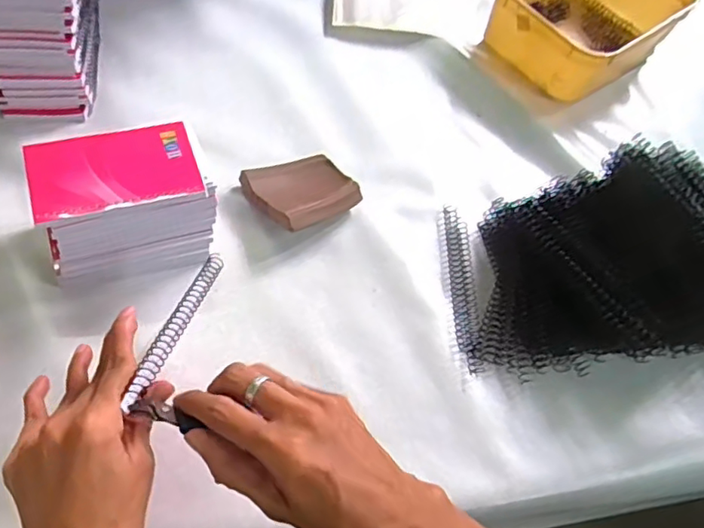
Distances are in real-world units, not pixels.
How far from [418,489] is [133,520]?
15.0 cm

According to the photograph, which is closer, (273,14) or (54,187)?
(54,187)

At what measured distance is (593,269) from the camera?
0.50 meters

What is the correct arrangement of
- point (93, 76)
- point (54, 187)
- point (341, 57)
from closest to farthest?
1. point (54, 187)
2. point (93, 76)
3. point (341, 57)

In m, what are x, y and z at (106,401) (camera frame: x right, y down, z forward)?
(-0.128, 0.071, 0.277)

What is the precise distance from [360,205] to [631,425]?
0.967 ft

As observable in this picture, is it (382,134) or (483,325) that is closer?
(483,325)

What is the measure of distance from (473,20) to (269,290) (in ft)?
1.51

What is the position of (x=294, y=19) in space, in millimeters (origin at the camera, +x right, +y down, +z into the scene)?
(-76, -291, 733)

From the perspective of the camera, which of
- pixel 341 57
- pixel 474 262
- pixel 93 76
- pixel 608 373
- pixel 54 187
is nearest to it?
pixel 54 187

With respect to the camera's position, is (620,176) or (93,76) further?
(93,76)

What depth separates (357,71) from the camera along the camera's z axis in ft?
2.24

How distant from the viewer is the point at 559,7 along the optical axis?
80.2 cm

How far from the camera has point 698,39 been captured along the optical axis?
89.3 cm

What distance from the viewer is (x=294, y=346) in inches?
18.36

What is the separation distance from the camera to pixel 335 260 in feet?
1.73

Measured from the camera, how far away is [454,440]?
1.461 feet

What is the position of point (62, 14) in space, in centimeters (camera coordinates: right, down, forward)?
(-25.7, -21.8, 50.4)

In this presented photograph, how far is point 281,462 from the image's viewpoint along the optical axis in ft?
0.85

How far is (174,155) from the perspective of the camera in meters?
0.46

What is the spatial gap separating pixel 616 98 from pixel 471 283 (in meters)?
0.36

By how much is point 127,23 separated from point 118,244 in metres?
0.36

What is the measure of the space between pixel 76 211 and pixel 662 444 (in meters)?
0.48
